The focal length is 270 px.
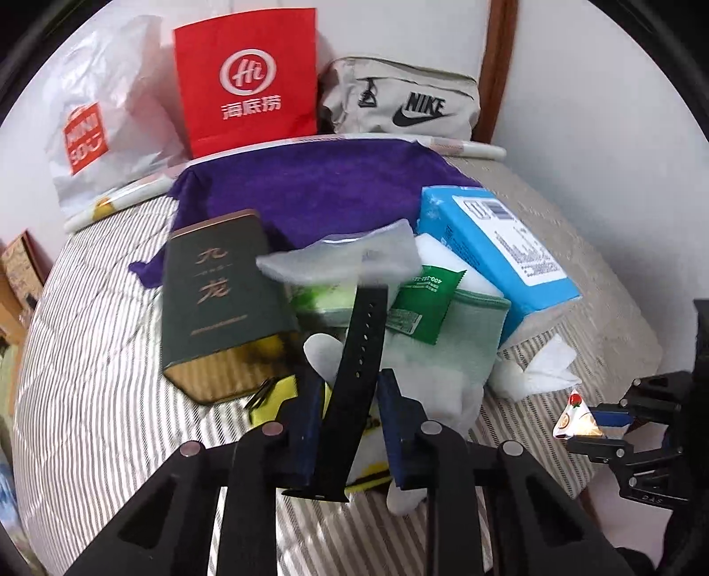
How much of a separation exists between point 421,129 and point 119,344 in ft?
1.813

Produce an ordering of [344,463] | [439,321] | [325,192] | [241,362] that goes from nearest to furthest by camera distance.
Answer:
[344,463] → [241,362] → [439,321] → [325,192]

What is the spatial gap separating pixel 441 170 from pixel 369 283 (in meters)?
0.268

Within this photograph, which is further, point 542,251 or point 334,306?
point 542,251

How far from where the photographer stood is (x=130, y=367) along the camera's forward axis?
16.6cm

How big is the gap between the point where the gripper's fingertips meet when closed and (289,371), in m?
0.047

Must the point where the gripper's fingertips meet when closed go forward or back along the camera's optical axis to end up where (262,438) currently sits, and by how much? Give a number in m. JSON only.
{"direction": "back", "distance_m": 0.059}

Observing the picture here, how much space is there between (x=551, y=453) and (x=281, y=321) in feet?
0.722

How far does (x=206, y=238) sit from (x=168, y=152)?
321mm

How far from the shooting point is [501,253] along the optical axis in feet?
0.595

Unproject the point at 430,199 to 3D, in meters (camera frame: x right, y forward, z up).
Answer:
(0.073, 0.230, 0.100)

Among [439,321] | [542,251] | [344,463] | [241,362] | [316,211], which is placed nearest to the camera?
[344,463]

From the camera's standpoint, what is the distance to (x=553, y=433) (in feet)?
0.494

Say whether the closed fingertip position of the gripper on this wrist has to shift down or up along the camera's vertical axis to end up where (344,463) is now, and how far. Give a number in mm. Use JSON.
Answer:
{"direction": "down", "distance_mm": 25}

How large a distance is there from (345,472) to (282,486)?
34 mm

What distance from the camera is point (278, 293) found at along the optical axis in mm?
142

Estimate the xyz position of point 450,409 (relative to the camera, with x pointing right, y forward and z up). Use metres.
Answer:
(0.051, 0.125, -0.052)

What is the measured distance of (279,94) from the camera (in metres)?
0.333

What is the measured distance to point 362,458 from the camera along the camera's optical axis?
11.9 cm

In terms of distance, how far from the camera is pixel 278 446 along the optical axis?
0.072 meters

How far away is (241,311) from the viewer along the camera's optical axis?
13.2cm

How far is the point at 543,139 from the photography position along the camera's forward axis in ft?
1.459

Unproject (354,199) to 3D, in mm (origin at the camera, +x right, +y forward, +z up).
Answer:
(5, 299, 126)

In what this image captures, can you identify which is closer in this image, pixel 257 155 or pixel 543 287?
pixel 543 287

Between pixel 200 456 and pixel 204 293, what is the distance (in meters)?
0.098

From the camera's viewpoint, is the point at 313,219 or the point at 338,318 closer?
the point at 338,318

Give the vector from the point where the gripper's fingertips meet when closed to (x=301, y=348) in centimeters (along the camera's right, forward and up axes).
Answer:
(-2.7, 1.6, 1.3)
